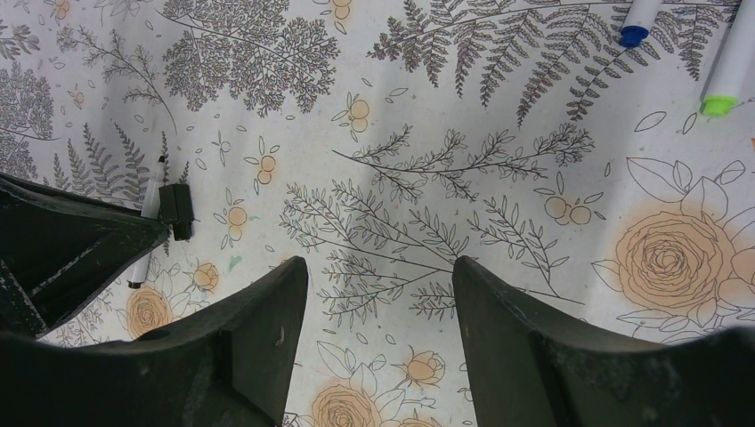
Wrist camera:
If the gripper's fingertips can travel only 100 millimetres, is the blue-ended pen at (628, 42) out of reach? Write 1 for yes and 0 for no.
1

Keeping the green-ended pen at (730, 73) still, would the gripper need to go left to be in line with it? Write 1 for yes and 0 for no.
0

